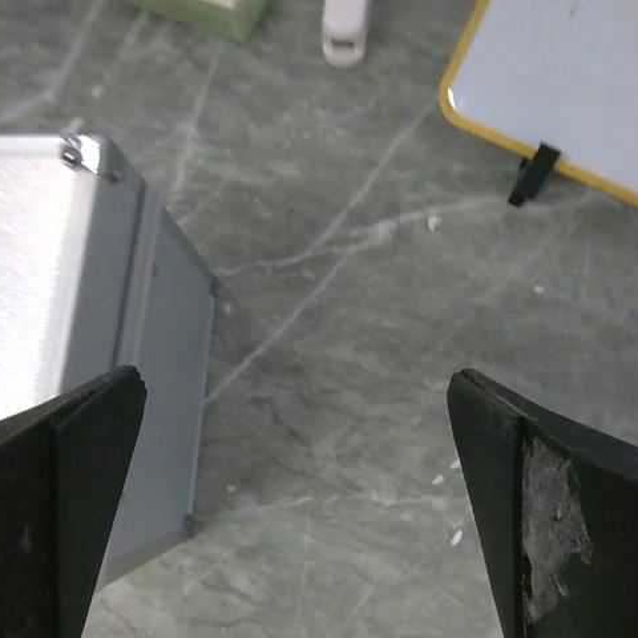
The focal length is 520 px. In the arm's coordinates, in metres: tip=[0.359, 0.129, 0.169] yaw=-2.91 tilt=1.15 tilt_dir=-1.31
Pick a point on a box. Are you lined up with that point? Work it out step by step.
Box: pixel (40, 271)
Spot straight below the gripper: (331, 416)
Offset right in the image ≈ -0.085 m
Offset up in the image ≈ 0.035 m
Image right, in the arm's axes = (cos(yaw), sin(yaw)) = (cos(-2.91), sin(-2.91)) = (-0.973, -0.230)
Image up, in the arm's axes = (-sin(yaw), cos(yaw)) = (0.230, -0.973)
Move = offset right · image right + offset up · image up = -0.085 · (-0.973, -0.230) + 0.035 · (0.230, -0.973) = (0.091, -0.015) m
Target = tip + move = (0.359, 0.129) + (0.091, -0.015) = (0.450, 0.114) m
Length of the move = √(0.091² + (-0.015)²) = 0.092 m
Lined up (within 0.02 m)? 0.092 ≥ 0.02, so no
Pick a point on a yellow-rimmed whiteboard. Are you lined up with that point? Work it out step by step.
Yellow-rimmed whiteboard: pixel (618, 83)
Spot straight below the gripper: (331, 416)
Offset right in the image ≈ 0.164 m
Offset up in the image ≈ 0.176 m
Image right, in the arm's axes = (cos(yaw), sin(yaw)) = (cos(-2.91), sin(-2.91)) = (-0.973, -0.230)
Image up, in the arm's axes = (-sin(yaw), cos(yaw)) = (0.230, -0.973)
Move = offset right · image right + offset up · image up = 0.164 · (-0.973, -0.230) + 0.176 · (0.230, -0.973) = (-0.119, -0.209) m
Target = tip + move = (0.359, 0.129) + (-0.119, -0.209) = (0.240, -0.080) m
Length of the move = √((-0.119)² + (-0.209)²) = 0.241 m
Lined up (within 0.02 m)? 0.241 ≥ 0.02, so no
